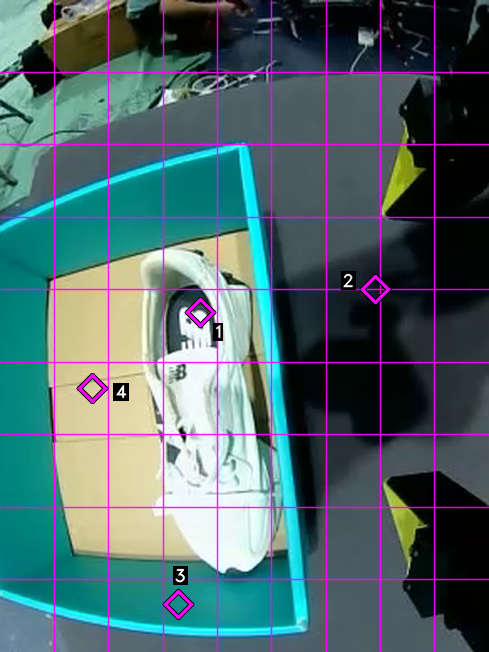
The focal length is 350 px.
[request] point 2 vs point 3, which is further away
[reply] Point 2.
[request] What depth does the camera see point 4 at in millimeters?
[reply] Around 377 millimetres.
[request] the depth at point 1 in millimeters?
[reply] Around 327 millimetres.
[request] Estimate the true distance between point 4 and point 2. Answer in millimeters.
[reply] Around 332 millimetres.
